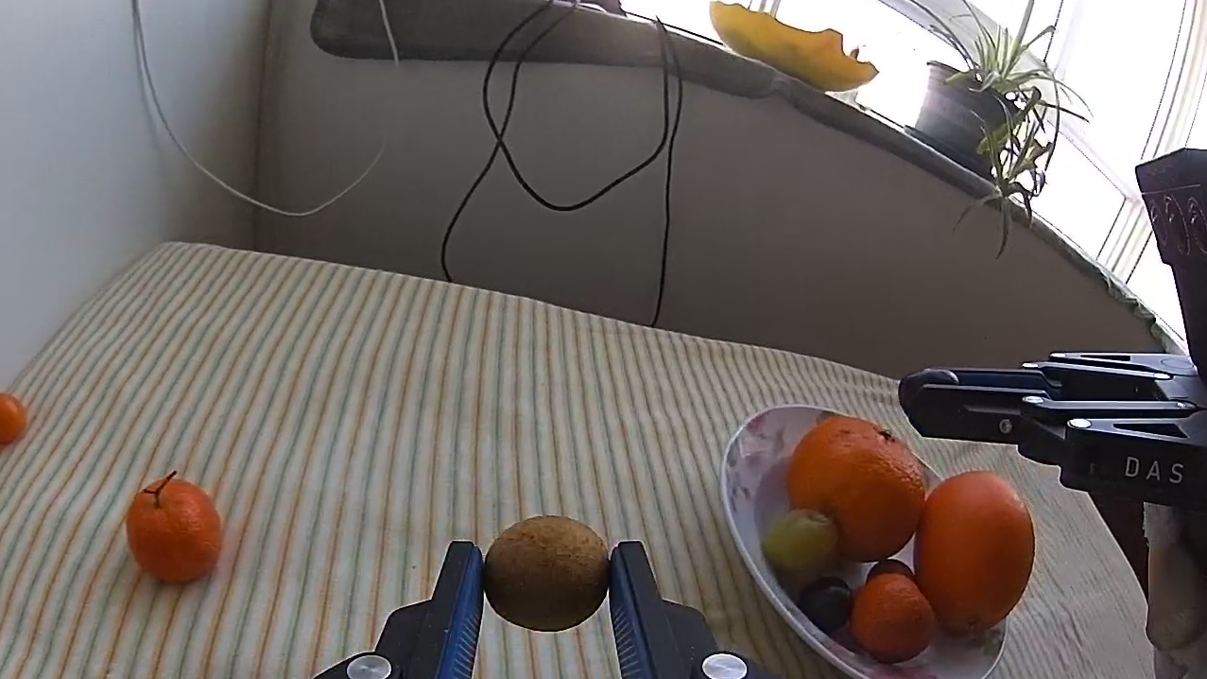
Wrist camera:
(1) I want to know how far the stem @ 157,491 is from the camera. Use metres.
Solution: around 0.166 metres
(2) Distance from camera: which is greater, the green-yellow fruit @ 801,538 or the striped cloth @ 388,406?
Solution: the striped cloth
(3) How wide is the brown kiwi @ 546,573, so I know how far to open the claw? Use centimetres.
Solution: around 2.4 centimetres
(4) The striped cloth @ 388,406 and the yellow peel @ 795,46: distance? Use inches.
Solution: around 19.1 inches
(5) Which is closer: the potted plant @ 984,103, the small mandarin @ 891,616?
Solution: the small mandarin
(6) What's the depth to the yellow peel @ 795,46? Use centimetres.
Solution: around 43.3 centimetres
